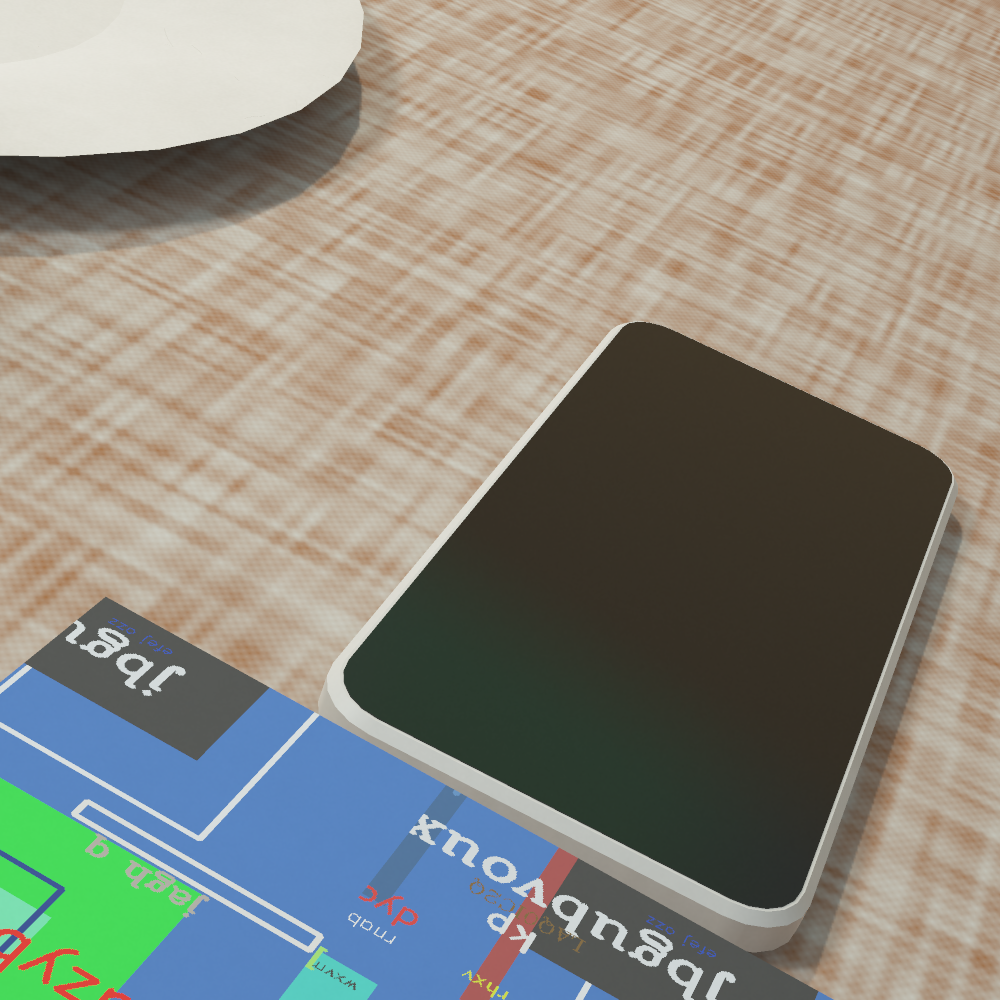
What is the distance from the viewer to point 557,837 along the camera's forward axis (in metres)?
0.275

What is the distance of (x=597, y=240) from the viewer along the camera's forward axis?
0.451 m

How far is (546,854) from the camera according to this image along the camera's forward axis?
0.758 ft

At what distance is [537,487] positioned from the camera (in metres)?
0.342

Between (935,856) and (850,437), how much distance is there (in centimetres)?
10.9

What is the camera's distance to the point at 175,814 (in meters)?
0.218

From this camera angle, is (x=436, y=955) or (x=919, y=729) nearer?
(x=436, y=955)

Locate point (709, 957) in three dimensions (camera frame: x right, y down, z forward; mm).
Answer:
(24, 52, 226)

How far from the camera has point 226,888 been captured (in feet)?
0.693

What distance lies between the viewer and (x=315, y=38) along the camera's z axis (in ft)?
1.512

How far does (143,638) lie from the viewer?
240 mm

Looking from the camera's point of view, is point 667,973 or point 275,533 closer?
point 667,973

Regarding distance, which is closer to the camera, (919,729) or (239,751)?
(239,751)

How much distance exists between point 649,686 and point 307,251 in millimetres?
140

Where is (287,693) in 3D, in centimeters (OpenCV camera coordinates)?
(-3.1, 2.8, 29.1)

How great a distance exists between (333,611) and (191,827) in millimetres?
95

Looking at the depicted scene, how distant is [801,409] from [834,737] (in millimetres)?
103
